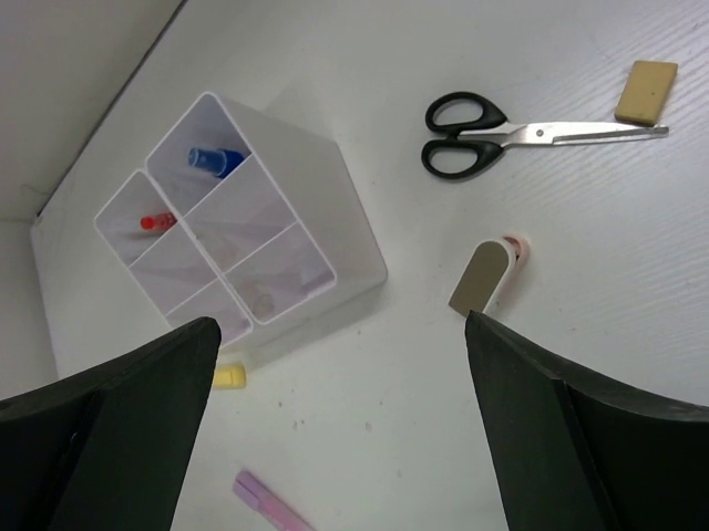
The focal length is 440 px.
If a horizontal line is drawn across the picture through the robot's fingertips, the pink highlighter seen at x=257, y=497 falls below it.
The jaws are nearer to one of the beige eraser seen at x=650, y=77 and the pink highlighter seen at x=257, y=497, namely the beige eraser.
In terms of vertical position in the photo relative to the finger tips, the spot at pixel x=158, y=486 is further down.
